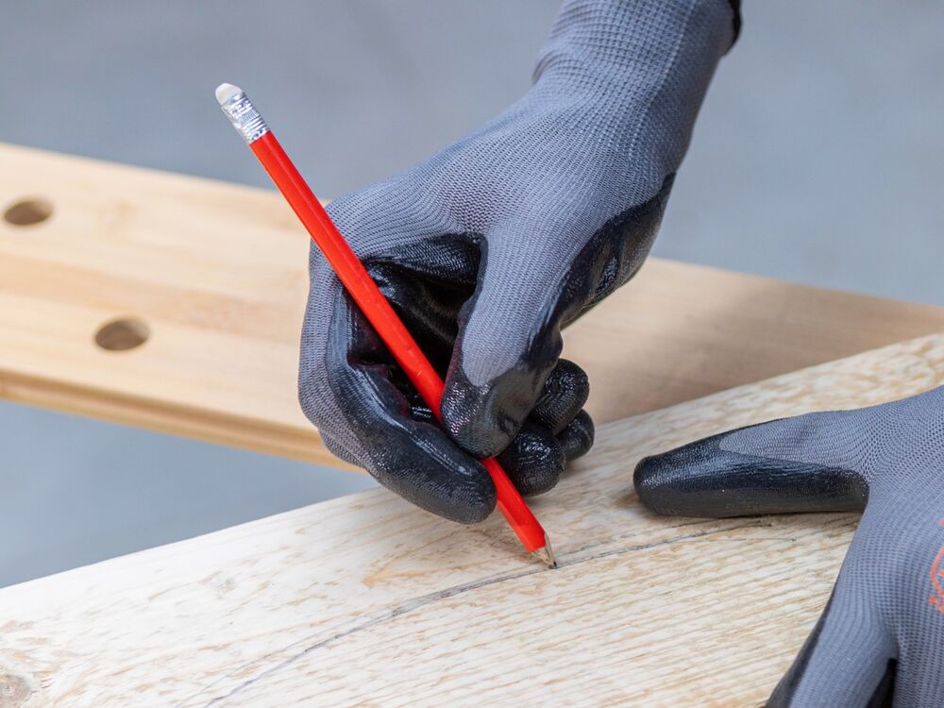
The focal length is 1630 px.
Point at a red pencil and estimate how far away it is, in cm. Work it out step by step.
Location: (367, 295)
Opposite edges: (224, 84), (552, 564)
Size in pixels = √((552 - 224)² + (564 - 84)²) = 581 px
Physical size ≈ 17.2 cm
Distance from the camera = focal length × physical size / size in pixels = 1630 × 17.2 / 581 = 48.3 cm
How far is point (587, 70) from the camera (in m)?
0.558
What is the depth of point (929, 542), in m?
0.449
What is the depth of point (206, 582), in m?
0.492
